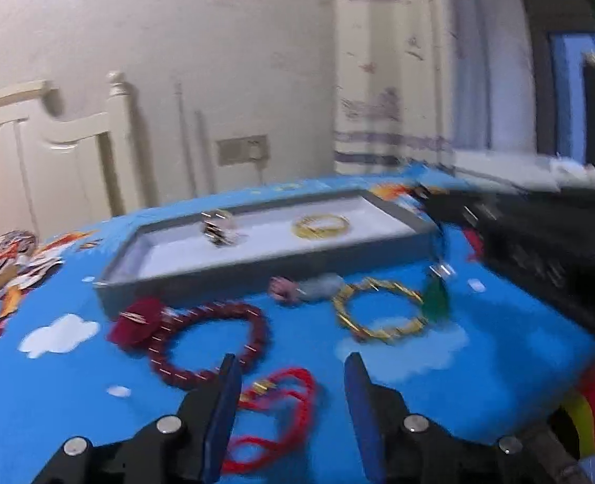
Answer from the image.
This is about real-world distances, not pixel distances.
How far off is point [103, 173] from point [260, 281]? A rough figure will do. 95 centimeters
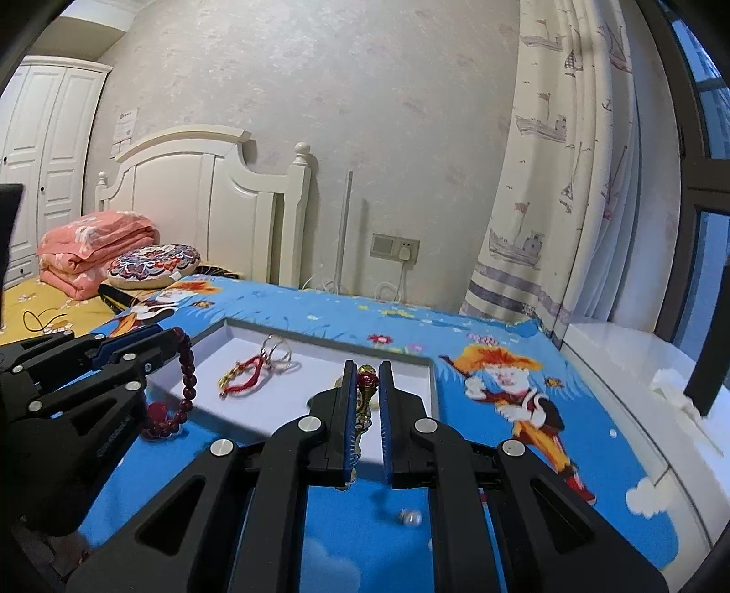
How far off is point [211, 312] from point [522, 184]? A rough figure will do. 79 centimeters
